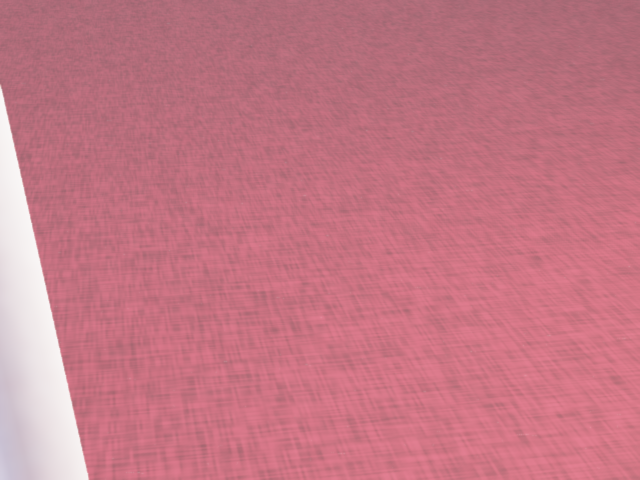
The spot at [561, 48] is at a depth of 2.79 meters.
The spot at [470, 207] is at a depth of 1.63 meters.
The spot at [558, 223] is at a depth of 1.57 meters.
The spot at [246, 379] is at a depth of 1.13 meters.
